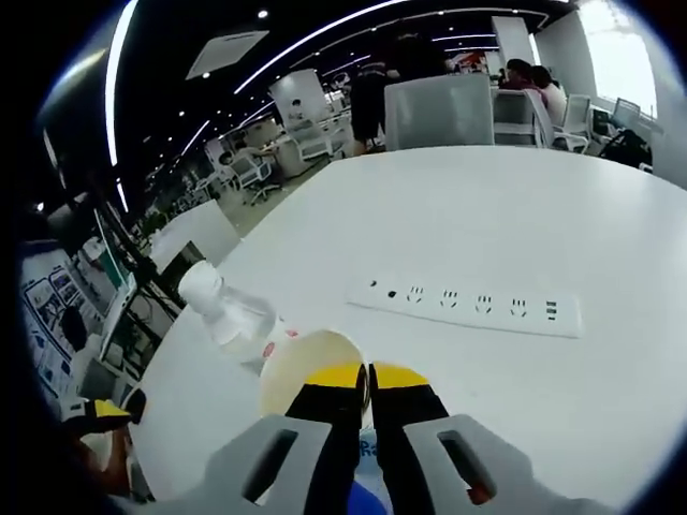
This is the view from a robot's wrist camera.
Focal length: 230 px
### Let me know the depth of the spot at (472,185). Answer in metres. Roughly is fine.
Maybe 0.43m.

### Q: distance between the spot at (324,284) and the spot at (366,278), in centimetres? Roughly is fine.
It's about 7cm.

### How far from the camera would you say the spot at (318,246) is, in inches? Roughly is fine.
Depth: 17in.

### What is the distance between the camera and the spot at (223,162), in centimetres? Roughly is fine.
It's 311cm away.

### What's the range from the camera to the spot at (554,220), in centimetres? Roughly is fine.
28cm.

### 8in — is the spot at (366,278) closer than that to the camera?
no

